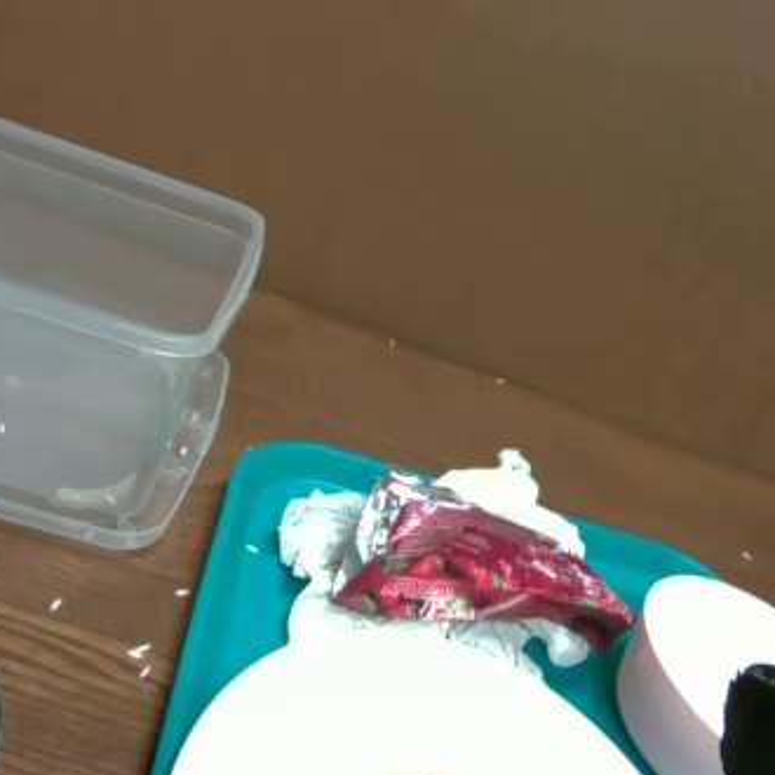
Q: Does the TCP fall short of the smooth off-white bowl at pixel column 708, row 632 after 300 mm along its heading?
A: No
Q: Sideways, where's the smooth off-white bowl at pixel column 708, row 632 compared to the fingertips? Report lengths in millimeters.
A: Right by 151 mm
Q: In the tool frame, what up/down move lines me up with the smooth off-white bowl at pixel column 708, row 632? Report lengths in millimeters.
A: Down by 157 mm
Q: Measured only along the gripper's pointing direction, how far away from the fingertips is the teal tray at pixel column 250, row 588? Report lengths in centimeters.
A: Approximately 19.6 cm
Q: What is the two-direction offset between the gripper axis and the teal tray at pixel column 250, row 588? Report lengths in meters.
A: Left by 0.050 m, down by 0.137 m
